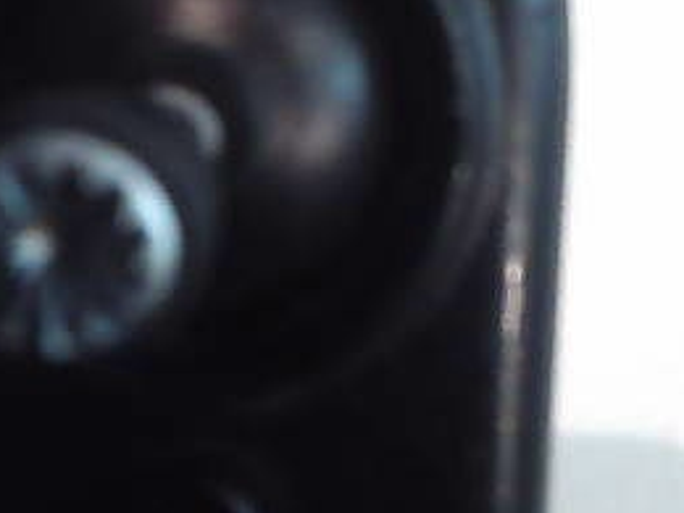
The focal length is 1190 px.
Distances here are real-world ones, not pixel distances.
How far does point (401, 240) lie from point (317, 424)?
0.036 ft

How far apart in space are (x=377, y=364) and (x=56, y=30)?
0.024 m

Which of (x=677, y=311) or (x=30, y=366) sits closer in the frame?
(x=30, y=366)

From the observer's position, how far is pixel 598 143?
101 mm

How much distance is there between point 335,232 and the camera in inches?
2.45

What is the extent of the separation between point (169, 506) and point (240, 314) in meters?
0.011

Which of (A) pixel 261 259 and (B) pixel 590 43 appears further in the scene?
(B) pixel 590 43

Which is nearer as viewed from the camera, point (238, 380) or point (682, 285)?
point (238, 380)

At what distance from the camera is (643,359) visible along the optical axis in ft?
0.355

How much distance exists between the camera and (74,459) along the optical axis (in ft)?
0.217

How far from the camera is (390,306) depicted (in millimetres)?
63

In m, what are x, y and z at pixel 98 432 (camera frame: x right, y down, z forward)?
(-0.013, 0.009, 0.066)

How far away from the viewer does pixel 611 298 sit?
0.106m

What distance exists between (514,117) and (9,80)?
0.026m

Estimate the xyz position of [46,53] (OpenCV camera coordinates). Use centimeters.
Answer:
(-1.5, -1.0, 6.1)

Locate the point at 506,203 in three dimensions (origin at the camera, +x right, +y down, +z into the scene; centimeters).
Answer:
(0.9, -0.3, 6.2)

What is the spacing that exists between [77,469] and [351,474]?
0.048 ft

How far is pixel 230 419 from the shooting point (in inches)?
2.56

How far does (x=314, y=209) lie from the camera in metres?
0.062

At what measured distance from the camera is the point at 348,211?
0.204ft
